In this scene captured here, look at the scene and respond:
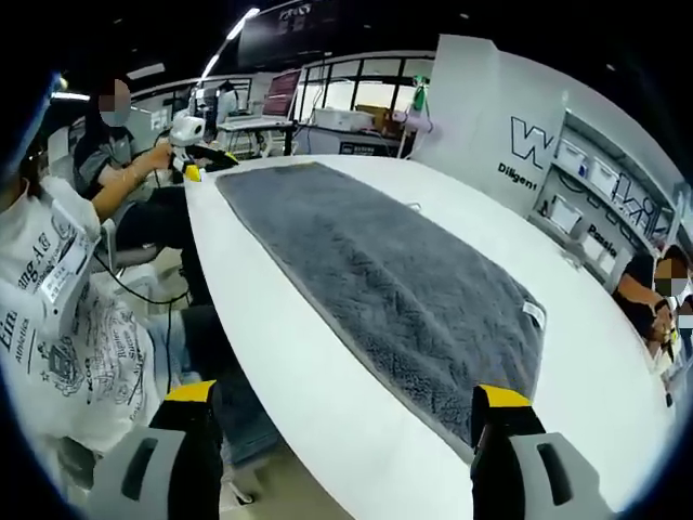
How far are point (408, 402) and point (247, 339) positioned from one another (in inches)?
5.86

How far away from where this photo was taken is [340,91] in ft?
11.714

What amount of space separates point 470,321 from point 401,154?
8.895 feet

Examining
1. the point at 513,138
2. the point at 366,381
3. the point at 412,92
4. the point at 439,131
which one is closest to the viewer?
the point at 366,381

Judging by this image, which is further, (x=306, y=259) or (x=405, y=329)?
(x=306, y=259)

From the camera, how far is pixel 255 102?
3.730 meters

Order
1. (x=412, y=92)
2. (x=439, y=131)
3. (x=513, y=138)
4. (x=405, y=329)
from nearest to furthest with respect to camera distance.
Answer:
(x=405, y=329) < (x=513, y=138) < (x=439, y=131) < (x=412, y=92)

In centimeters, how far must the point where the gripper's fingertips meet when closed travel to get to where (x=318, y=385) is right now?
6.0

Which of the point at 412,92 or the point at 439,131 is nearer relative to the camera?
the point at 439,131

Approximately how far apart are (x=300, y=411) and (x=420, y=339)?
0.128 metres

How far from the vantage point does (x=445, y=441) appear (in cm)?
13.6

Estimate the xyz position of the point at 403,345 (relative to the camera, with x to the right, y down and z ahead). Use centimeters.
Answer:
(5.2, 6.1, 20.1)

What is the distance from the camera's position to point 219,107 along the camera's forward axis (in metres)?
3.722

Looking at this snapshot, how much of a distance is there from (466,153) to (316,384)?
282.9cm

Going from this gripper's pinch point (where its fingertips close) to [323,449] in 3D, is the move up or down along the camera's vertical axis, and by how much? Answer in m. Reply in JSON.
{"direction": "down", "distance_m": 0.064}

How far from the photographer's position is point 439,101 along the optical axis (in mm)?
1941

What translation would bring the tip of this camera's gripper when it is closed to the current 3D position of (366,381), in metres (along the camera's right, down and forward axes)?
(0.005, 0.030, 0.048)

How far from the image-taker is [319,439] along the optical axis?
0.133m

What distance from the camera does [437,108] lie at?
6.544ft

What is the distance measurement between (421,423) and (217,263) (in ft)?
0.919

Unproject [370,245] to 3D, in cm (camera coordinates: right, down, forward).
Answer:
(3.4, -4.8, 32.4)

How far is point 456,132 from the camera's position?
2028 mm

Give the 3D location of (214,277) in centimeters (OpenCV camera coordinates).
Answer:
(-15.5, -0.1, 23.5)

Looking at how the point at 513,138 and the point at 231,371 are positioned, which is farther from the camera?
the point at 513,138

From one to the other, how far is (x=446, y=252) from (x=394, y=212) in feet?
0.475

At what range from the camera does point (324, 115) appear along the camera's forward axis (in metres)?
2.024

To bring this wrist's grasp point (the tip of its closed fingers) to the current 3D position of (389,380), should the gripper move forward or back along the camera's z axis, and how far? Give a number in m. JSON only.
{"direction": "forward", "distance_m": 0.047}
